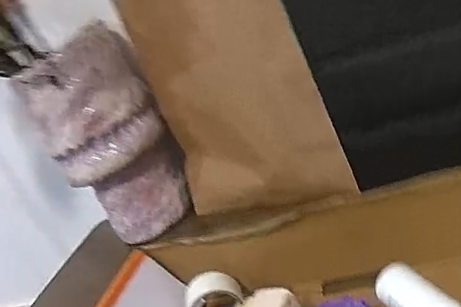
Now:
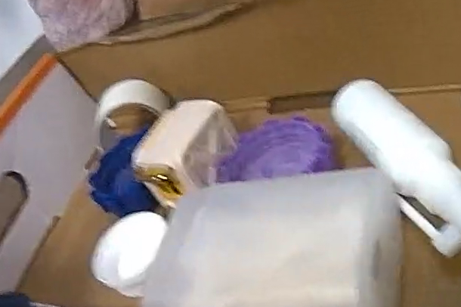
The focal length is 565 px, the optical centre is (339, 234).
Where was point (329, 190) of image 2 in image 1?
out of view
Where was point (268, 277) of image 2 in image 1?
out of view
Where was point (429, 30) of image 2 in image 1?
[439, 223]
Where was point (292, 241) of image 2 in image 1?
out of view
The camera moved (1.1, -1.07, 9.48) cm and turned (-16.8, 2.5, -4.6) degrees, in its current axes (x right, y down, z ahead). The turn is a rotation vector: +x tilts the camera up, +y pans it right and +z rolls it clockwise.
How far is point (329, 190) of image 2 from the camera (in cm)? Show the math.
Match in image 1: out of view, so can't triangulate
Depth ≈ 20.1 cm
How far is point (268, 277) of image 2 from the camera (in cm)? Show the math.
Match in image 1: out of view, so can't triangulate
Depth ≈ 18.7 cm
